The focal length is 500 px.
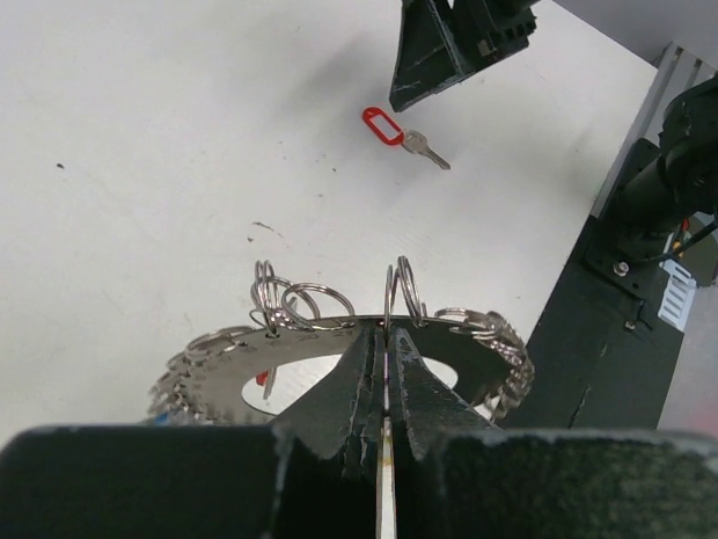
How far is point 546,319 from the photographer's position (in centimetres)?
42.5

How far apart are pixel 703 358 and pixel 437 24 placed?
37.5cm

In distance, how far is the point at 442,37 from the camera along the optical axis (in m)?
0.338

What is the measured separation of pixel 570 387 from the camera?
400 mm

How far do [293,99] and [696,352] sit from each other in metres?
0.440

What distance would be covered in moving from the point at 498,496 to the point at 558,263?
0.455 metres

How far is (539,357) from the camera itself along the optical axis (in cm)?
40.7

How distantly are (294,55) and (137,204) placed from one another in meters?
0.214

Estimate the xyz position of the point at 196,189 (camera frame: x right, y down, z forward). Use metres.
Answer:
(-0.130, -0.064, 0.414)

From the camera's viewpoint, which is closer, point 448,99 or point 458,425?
point 458,425

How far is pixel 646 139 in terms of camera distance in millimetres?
536

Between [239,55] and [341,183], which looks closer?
[341,183]

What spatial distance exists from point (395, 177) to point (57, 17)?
0.329m

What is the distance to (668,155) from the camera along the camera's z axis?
1.318ft

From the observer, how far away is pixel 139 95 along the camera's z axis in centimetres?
44.1

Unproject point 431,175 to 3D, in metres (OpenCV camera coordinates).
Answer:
(0.068, -0.087, 0.465)

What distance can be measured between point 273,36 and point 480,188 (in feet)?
0.820

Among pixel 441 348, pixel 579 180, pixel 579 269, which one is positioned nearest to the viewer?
pixel 441 348

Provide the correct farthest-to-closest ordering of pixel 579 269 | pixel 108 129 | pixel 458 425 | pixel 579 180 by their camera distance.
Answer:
pixel 579 180
pixel 579 269
pixel 108 129
pixel 458 425

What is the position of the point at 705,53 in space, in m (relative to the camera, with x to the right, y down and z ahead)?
(0.447, -0.278, 0.615)

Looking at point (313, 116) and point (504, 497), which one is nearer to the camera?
point (504, 497)

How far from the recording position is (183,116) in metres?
0.441

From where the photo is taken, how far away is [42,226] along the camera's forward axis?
379 mm
